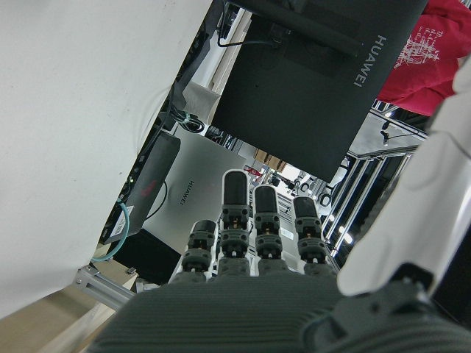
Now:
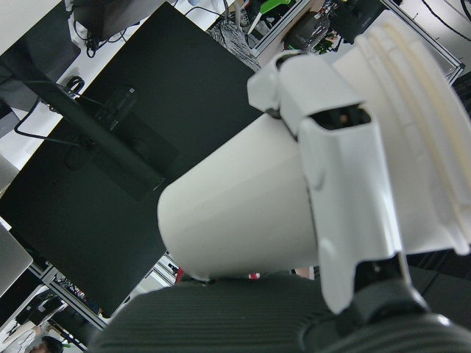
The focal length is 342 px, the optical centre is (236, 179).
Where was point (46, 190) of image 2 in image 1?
[250, 93]
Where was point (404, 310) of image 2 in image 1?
on the gripper
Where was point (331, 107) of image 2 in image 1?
out of view
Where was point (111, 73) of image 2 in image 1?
out of view
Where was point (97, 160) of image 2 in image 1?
[288, 54]
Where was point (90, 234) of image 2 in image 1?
[297, 119]
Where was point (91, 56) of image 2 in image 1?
out of view
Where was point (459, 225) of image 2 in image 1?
out of view
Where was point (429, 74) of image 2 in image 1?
out of view
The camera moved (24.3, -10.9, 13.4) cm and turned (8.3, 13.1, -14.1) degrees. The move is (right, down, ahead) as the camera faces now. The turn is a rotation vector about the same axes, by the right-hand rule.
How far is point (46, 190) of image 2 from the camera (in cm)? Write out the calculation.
In image 1: (250, 93)
Lens distortion: small
With the camera's turn undone = (250, 93) rotated by (-8.3, -13.1, 14.1) degrees = (187, 140)
Parallax in x = 187 - 46 = 141 px
Pixels from centre = 187 - 236 = -49 px
Depth = (focal length * move right - pixels from centre * move ahead) / parallax = (342 * 24.3 - (-49) * 13.4) / 141 = (8310.6 - (-656.6)) / 141 = 8967.2 / 141 = 63.6 cm
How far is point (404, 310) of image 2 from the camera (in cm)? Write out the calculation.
In image 1: it moves with the camera, so can't triangulate
Depth ≈ 6.8 cm
